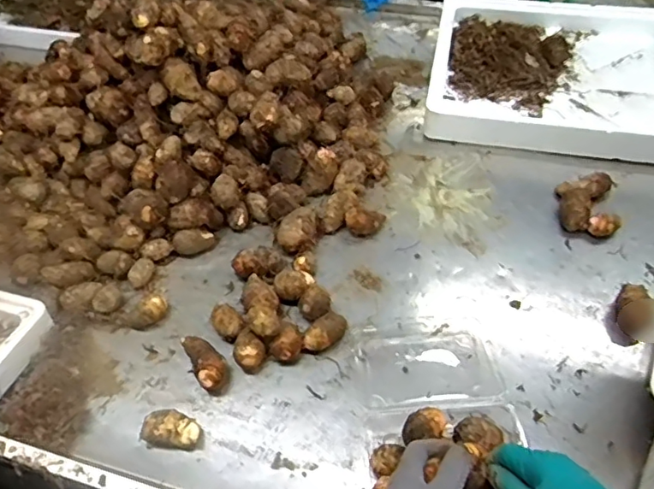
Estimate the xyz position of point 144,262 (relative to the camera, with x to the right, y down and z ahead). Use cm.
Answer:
(-26.9, 2.7, 81.8)

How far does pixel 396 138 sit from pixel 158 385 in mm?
587

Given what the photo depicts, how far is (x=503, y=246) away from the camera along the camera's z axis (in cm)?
82.6

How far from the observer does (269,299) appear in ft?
2.440

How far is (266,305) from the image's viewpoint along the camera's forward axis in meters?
0.733

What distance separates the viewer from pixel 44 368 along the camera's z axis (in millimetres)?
698

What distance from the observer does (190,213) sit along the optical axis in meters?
0.829

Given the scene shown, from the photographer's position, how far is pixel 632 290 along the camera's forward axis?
0.774m

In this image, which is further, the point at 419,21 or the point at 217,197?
the point at 419,21

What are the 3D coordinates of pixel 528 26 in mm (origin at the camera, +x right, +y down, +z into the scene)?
(403, -437, 1110)

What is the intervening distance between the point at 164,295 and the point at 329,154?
332mm

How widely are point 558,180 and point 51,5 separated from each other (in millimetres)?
1190

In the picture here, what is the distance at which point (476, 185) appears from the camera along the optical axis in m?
0.902

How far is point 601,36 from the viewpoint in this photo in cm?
105.6

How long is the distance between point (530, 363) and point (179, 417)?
1.436ft

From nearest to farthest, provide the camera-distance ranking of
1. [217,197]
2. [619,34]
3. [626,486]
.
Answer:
[626,486] → [217,197] → [619,34]

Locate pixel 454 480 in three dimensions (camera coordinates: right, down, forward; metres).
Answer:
(0.111, 0.205, 0.482)

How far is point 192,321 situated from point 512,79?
2.310 ft

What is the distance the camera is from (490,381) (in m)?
0.690

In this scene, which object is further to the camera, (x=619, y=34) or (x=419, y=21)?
(x=419, y=21)

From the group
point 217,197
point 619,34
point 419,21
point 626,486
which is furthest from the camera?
point 419,21

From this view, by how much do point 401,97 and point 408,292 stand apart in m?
0.465
